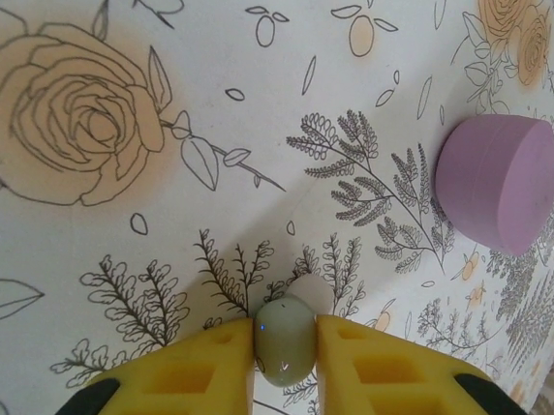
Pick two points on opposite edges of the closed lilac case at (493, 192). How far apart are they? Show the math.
True size ≈ 4.5 cm
Opposite edges: (483, 244), (509, 115)
Apparent size = sqrt((509 - 483)^2 + (244 - 115)^2) = 132 px
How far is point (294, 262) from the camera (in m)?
0.097
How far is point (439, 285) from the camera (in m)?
0.161
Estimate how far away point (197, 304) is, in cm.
8.1
